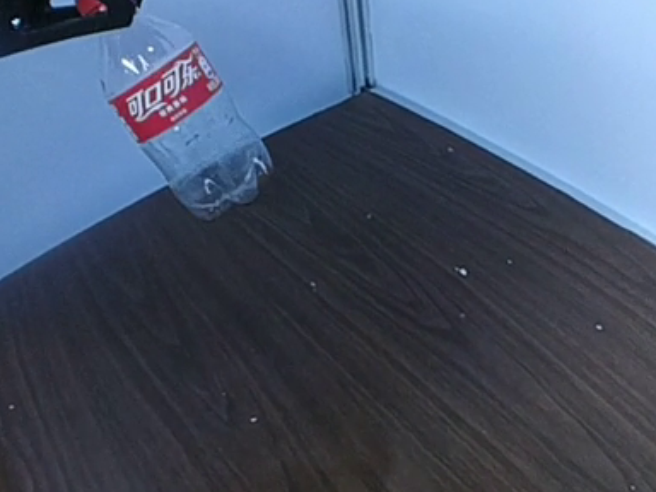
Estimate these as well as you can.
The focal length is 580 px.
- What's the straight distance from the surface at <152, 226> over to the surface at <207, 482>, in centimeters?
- Best guess: 34.0cm.
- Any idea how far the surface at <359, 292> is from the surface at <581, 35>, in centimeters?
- That's roughly 34.6cm.
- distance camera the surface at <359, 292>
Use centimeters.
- Its depth is about 53.3cm.
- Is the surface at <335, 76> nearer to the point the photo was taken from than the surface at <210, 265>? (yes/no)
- no
